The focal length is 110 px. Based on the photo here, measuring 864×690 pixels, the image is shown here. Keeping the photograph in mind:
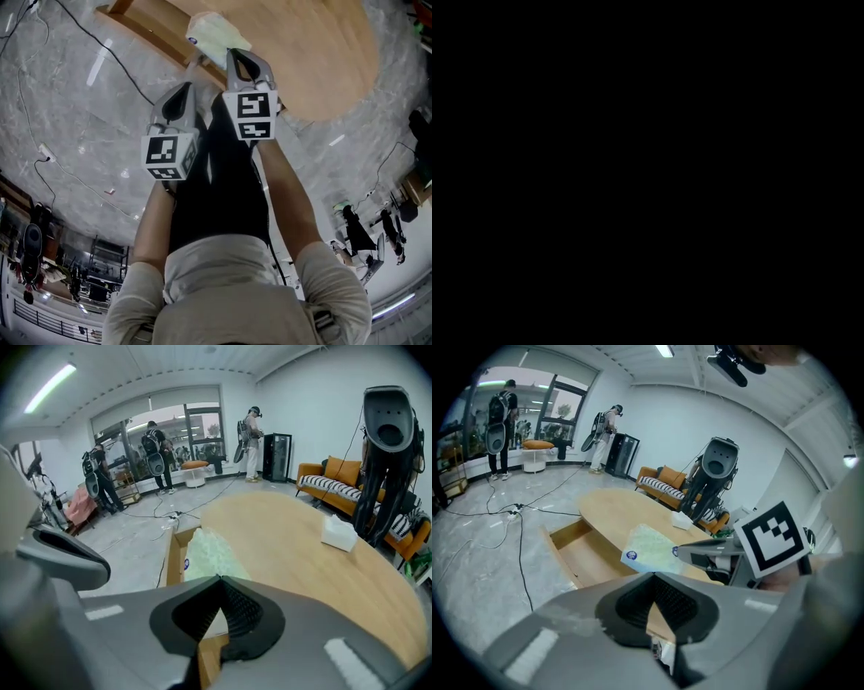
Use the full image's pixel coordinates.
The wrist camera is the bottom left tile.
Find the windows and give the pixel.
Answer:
[177,428]

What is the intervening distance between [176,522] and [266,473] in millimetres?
2197

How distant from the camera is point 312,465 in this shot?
3.809 ft

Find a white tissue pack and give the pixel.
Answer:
(340, 531)

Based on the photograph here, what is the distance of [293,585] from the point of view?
16.8cm

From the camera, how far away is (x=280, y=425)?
5.718ft

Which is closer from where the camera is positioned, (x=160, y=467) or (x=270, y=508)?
(x=270, y=508)

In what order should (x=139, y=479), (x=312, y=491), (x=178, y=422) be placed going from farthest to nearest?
(x=139, y=479), (x=178, y=422), (x=312, y=491)

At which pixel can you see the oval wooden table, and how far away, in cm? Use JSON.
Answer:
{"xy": [308, 556], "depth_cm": 21.1}

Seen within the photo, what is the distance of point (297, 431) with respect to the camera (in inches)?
57.18

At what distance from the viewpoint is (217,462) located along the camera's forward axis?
8.569 feet

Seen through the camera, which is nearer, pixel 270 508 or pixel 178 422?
pixel 270 508

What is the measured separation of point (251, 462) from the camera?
6.640ft

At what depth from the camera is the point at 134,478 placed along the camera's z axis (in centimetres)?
258.0

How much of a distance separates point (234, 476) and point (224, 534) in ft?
9.278

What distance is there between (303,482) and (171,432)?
2959 millimetres

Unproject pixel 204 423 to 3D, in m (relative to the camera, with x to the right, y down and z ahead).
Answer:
(-0.298, -2.321, 2.316)

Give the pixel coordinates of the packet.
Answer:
[209, 550]

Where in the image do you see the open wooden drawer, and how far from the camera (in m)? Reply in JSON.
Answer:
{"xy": [177, 556], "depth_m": 0.407}

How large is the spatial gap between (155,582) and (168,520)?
855 mm

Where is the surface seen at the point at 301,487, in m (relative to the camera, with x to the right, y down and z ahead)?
(1.138, -0.419, 1.240)

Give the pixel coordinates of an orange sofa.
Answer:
(341,479)

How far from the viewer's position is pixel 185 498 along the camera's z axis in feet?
6.364
